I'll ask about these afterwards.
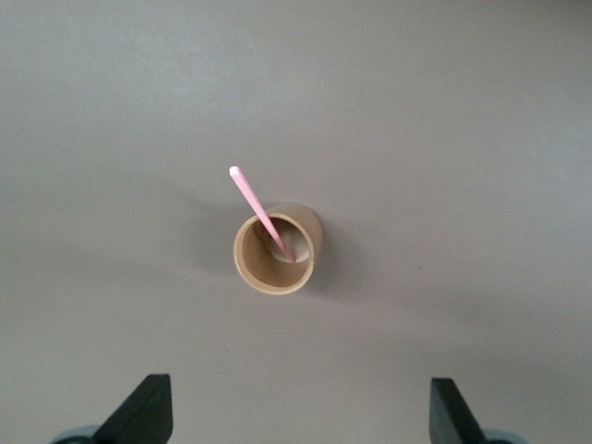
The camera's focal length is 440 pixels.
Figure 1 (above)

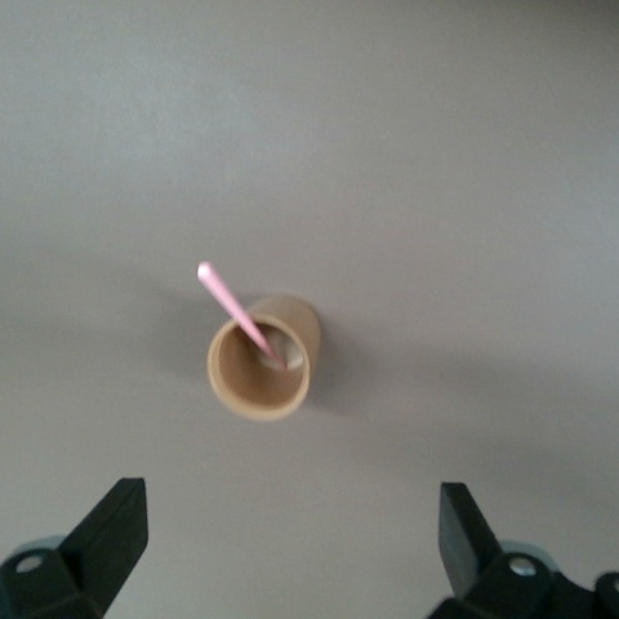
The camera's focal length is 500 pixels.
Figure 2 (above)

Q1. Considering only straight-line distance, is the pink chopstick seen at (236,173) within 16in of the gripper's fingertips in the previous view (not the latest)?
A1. Yes

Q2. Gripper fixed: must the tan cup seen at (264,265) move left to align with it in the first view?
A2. No

